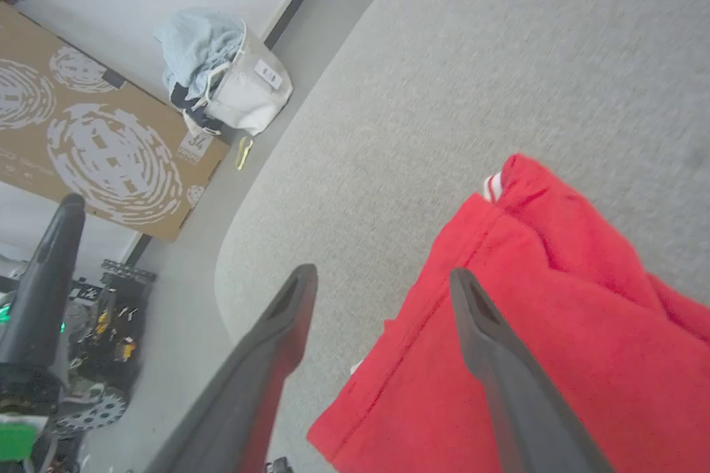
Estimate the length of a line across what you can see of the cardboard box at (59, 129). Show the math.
Physical span ≈ 51.6 cm
Endpoints: (36, 194), (87, 56)
Span in the image = sqrt((87 - 36)^2 + (194 - 56)^2) = 147 px
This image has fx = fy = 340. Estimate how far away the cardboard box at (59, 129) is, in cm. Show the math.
Distance = focal length * physical span / span in the image = 340 * 51.6 / 147 = 119.3 cm
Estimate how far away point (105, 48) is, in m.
1.233
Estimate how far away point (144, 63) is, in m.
1.314
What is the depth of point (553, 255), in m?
0.145
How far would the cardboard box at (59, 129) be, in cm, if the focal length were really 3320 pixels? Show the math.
Distance = focal length * physical span / span in the image = 3320 * 51.6 / 147 = 1165.4 cm
